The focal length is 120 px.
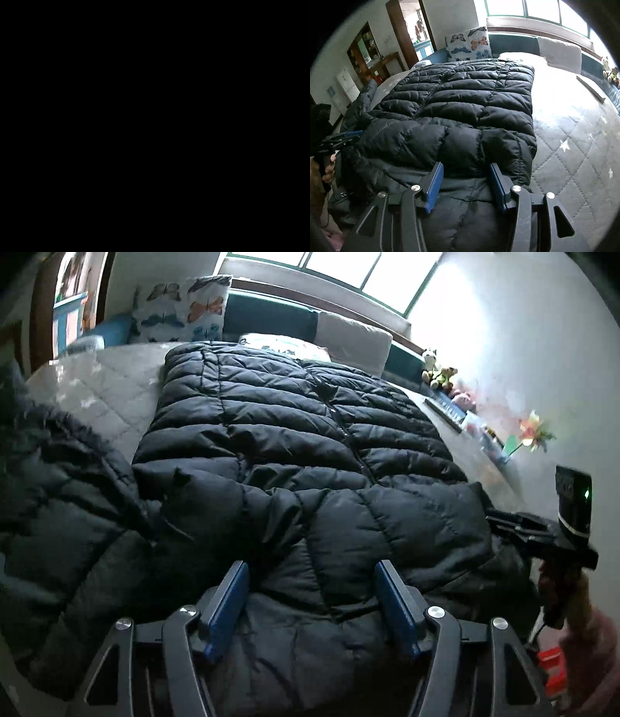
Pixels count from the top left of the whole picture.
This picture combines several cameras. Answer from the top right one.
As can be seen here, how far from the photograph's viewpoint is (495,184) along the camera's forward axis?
0.089 meters

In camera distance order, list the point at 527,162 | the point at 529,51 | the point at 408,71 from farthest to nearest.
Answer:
the point at 529,51
the point at 408,71
the point at 527,162

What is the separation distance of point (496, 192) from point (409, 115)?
205mm

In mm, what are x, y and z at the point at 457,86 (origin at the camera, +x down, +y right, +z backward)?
(-96, -16, -231)

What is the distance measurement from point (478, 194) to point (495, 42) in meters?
1.461

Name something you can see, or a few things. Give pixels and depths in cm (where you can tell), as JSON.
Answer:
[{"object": "butterfly pillow", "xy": [470, 45], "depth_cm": 106.6}, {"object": "grey quilted cover", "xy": [571, 154]}]

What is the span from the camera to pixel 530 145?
0.119m

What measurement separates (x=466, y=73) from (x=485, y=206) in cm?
27.2

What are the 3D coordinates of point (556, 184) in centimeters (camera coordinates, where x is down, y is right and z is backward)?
(6.6, 11.6, -10.7)

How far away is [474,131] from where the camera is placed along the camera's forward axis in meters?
0.134

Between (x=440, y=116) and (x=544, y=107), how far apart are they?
19.7 centimetres

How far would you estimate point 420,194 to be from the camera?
7.1 cm

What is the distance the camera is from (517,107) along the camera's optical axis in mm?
160

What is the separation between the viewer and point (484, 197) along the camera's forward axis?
0.094 meters

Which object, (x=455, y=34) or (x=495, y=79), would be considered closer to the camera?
(x=495, y=79)

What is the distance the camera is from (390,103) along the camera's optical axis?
241 millimetres

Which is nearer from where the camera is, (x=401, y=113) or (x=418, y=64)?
(x=401, y=113)

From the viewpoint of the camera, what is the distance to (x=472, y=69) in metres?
0.269
